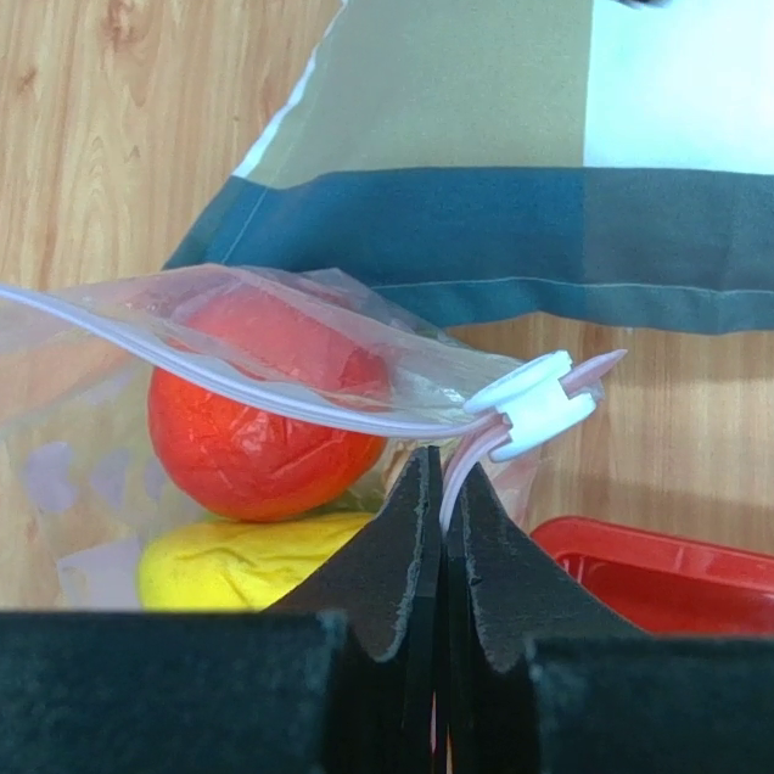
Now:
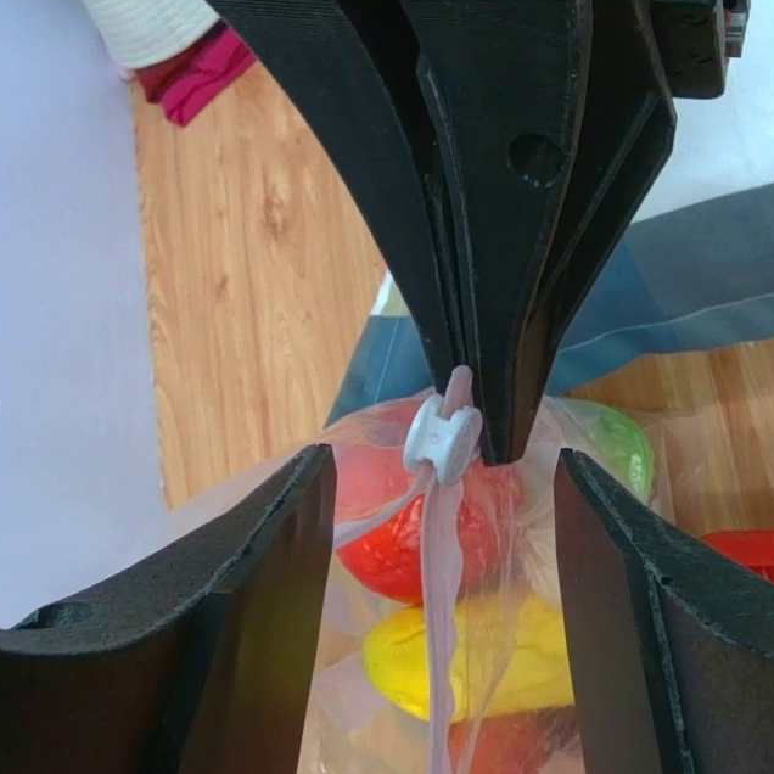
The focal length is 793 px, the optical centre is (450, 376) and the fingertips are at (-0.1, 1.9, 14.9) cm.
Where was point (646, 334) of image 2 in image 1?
[555, 290]
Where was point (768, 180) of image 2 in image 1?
[755, 170]
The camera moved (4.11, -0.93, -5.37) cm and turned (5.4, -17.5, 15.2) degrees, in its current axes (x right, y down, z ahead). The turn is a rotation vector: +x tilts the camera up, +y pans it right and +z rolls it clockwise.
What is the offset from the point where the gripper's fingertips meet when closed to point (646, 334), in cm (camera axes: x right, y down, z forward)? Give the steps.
Match in image 1: (555, 290)
Lens distortion: small
With the camera's turn undone = (555, 290) rotated by (-5.4, 17.5, -15.2) degrees = (796, 300)
Shift in x = 796 − 646 = 150 px
Pixels from centre = 796 − 450 = 346 px
Depth = (focal length × move right − pixels from centre × move ahead) / shift = (793 × 4.11 − 346 × (-5.37)) / 150 = (3259.23 − (-1858.02)) / 150 = 5117.25 / 150 = 34.1 cm
Right of the camera = (x − centre x) × depth / focal length = (646 − 450) × 34.1 / 793 = 8.4 cm
Down from the camera = (y − centre y) × depth / focal length = (334 − 376) × 34.1 / 793 = -1.8 cm
From the fingertips = (right, down, depth) − fingertips = (8.4, -1.8, 34.1) − (-0.1, 1.9, 14.9) = (8.5, -3.7, 19.2) cm
Between the fingers? no
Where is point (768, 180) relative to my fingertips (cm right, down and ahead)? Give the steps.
Match in image 1: (755, 170)
Lens distortion: small
With the camera's turn undone = (755, 170) rotated by (-5.4, 17.5, -15.2) degrees = (994, 102)
Shift in x = 994 − 768 = 226 px
Pixels from centre = 994 − 450 = 544 px
Depth = (focal length × move right − pixels from centre × move ahead) / shift = (793 × 4.11 − 544 × (-5.37)) / 226 = (3259.23 − (-2921.28)) / 226 = 6180.51 / 226 = 27.3 cm
Right of the camera = (x − centre x) × depth / focal length = (768 − 450) × 27.3 / 793 = 10.9 cm
Down from the camera = (y − centre y) × depth / focal length = (180 − 376) × 27.3 / 793 = -6.7 cm
From the fingertips = (right, down, depth) − fingertips = (10.9, -6.7, 27.3) − (-0.1, 1.9, 14.9) = (11.0, -8.6, 12.4) cm
Between the fingers? no
